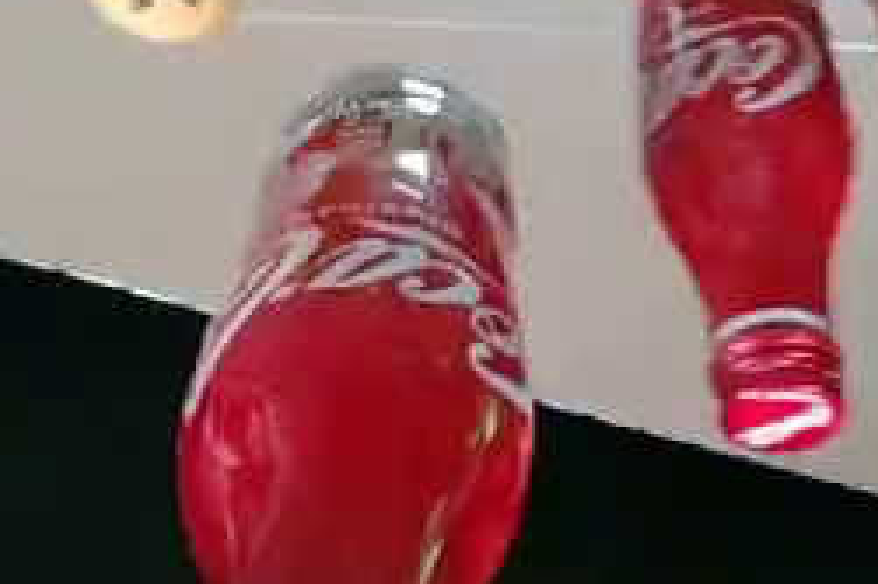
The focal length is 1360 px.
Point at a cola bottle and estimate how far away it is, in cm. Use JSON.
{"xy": [358, 414], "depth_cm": 16.8}
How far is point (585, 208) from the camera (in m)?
0.751
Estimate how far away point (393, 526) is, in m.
0.157
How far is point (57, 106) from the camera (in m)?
0.714
